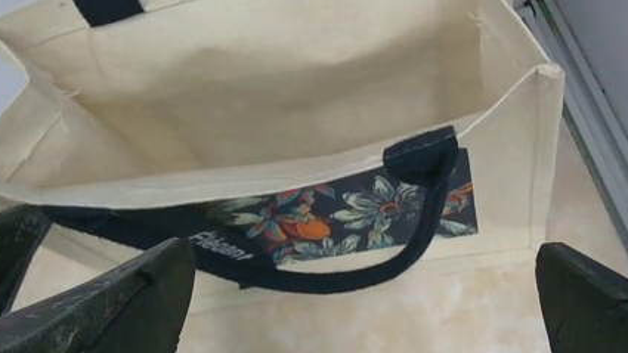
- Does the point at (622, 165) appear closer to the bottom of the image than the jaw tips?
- No.
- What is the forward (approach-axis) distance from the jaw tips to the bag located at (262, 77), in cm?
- 24.5 centimeters.
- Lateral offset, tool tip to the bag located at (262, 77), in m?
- Left by 0.081 meters.
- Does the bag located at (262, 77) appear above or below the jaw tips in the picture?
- Above.
